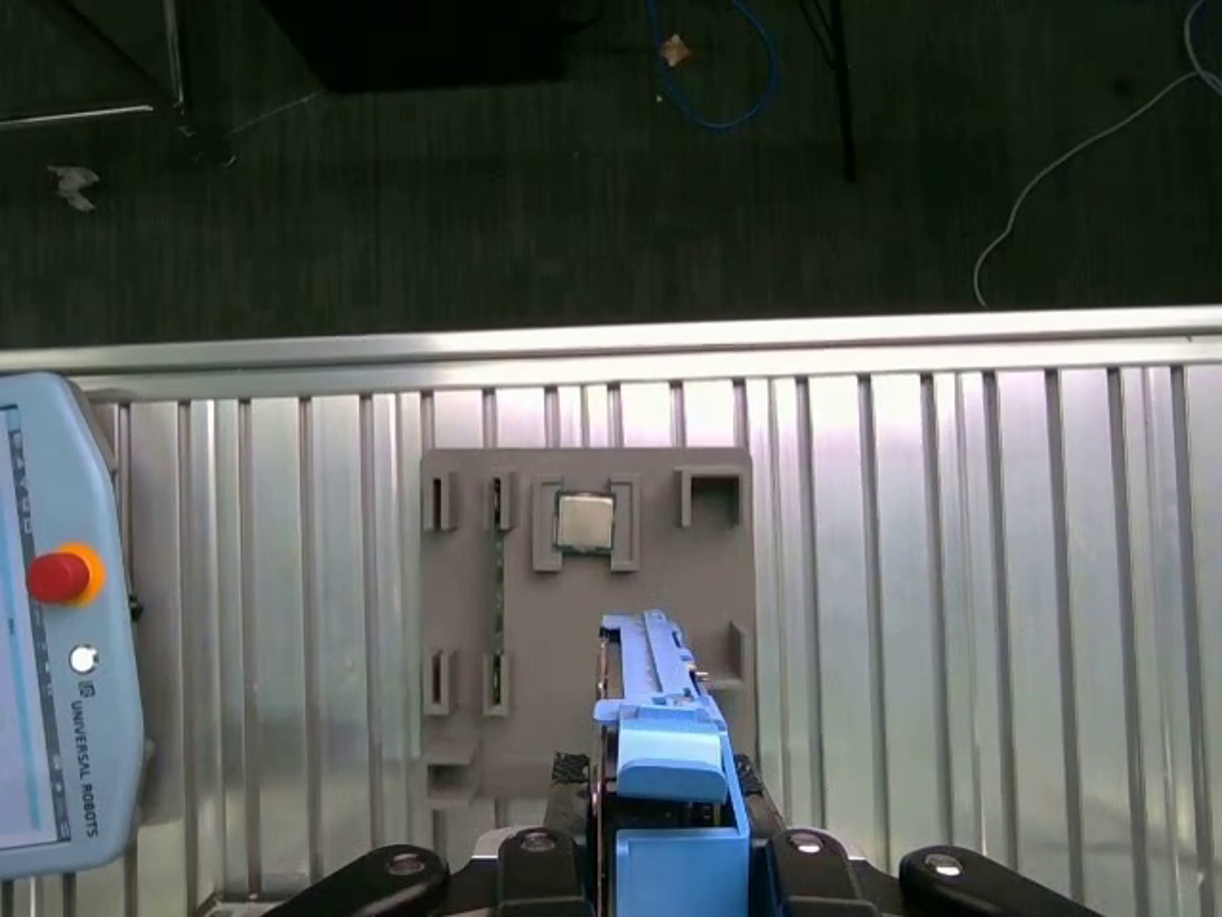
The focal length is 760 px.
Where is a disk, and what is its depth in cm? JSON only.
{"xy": [657, 726], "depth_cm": 13.3}
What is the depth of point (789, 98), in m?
1.31
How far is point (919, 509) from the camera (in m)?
0.47
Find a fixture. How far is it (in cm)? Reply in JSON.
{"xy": [571, 572], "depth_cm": 46.6}
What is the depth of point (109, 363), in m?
0.48
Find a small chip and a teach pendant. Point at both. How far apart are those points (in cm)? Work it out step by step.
Small chip: at (585, 528), depth ≈ 45.7 cm
Teach pendant: at (58, 650), depth ≈ 43.8 cm
Offset across the image ≈ 31.7 cm
Depth offset = 45.7 - 43.8 = 1.9 cm
Straight-line distance = √(offset across the image² + depth offset²) = √(31.7² + 1.9²) = 31.8 cm
